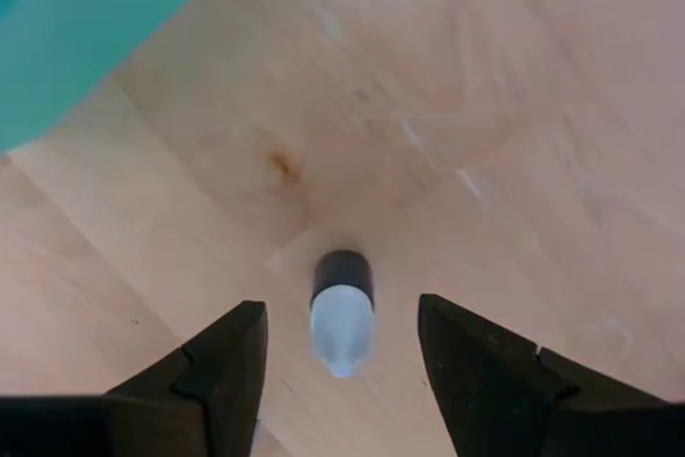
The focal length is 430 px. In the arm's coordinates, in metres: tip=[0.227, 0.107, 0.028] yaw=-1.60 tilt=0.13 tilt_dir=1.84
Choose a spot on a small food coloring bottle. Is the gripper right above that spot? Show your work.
Small food coloring bottle: pixel (341, 314)
Going straight down, the gripper lands at: (346, 294)
Gap right in the image ≈ -0.002 m
Gap up in the image ≈ -0.005 m
Image right, in the arm's axes = (cos(yaw), sin(yaw)) = (cos(-1.60), sin(-1.60)) = (-0.029, -1.000)
Image up, in the arm's axes = (-sin(yaw), cos(yaw)) = (1.000, -0.029)
Move = gap right × image right + gap up × image up = -0.002 × (-0.029, -1.000) + (-0.005) × (1.000, -0.029) = (-0.005, 0.002) m
New position = tip + move = (0.227, 0.107) + (-0.005, 0.002) = (0.222, 0.109) m
Distance to move = √((-0.005)² + 0.002²) = 0.005 m
Lined up (within 0.02 m)? 0.005 < 0.02, so yes
